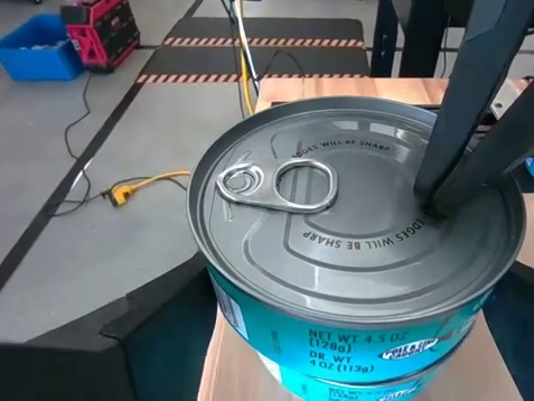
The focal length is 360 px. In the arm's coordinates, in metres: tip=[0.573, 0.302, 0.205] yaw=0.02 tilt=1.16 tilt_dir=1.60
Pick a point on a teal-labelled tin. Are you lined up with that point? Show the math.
Teal-labelled tin: pixel (354, 255)
Where the gripper would land if it went straight down: (351, 266)
Error right in the image ≈ -0.001 m
Error up in the image ≈ -0.020 m (measured in the arm's xy plane; from this camera angle, the point appears above the landing spot)
Image right, in the arm's axes = (cos(yaw), sin(yaw)) = (cos(0.02), sin(0.02)) = (1.000, 0.020)
Image up, in the arm's axes = (-sin(yaw), cos(yaw)) = (-0.020, 1.000)
Move = error right × image right + error up × image up = -0.001 × (1.000, 0.020) + (-0.020) × (-0.020, 1.000) = (-0.001, -0.020) m
Goal = tip + move = (0.573, 0.302) + (-0.001, -0.020) = (0.572, 0.282) m
Distance to move = √((-0.001)² + (-0.020)²) = 0.02002 m
Lined up (within 0.02 m)? 0.02002 ≥ 0.02, so no
